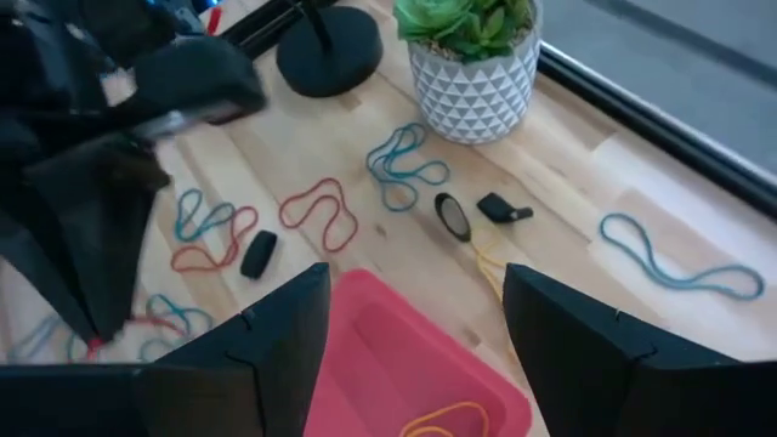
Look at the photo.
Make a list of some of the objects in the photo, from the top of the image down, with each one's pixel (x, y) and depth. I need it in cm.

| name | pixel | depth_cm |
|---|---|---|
| green succulent plant | [471, 30] | 34.6 |
| black round lamp base | [310, 69] | 53.7 |
| white geometric plant pot | [483, 101] | 38.8 |
| blue string loop | [409, 137] | 48.3 |
| red string loop | [232, 251] | 46.4 |
| yellow string | [483, 260] | 39.8 |
| blue string loop | [182, 313] | 44.2 |
| pink plastic tray | [385, 365] | 37.4 |

